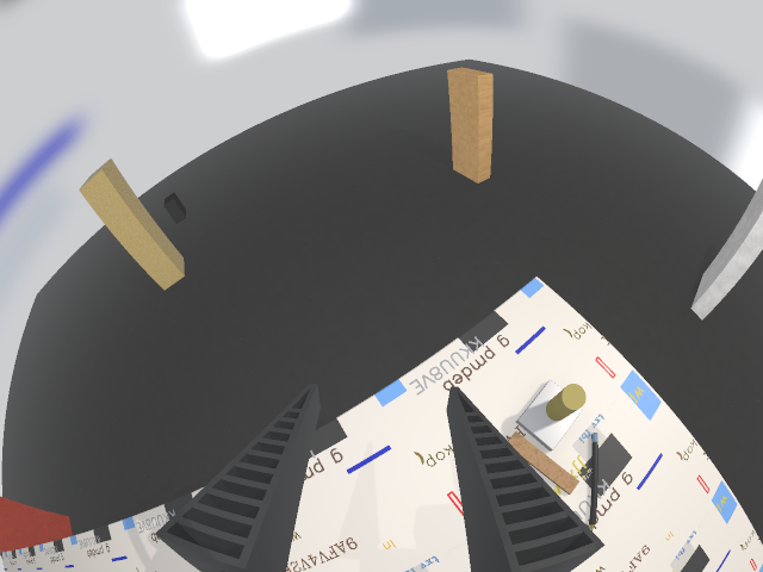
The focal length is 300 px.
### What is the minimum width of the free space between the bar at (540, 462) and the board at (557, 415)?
0.7 cm

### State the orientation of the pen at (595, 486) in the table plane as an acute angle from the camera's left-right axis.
80°

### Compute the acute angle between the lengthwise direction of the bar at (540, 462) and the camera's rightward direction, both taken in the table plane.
48°

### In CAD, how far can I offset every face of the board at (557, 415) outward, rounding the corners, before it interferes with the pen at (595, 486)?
2.9 cm

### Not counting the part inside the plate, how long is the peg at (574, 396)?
4.8 cm

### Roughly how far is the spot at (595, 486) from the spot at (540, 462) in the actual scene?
7.3 cm

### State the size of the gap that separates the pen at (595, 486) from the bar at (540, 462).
1.6 cm

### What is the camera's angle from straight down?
39°

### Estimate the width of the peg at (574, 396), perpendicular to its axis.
2.6 cm

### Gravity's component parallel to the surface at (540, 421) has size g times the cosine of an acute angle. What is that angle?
90°

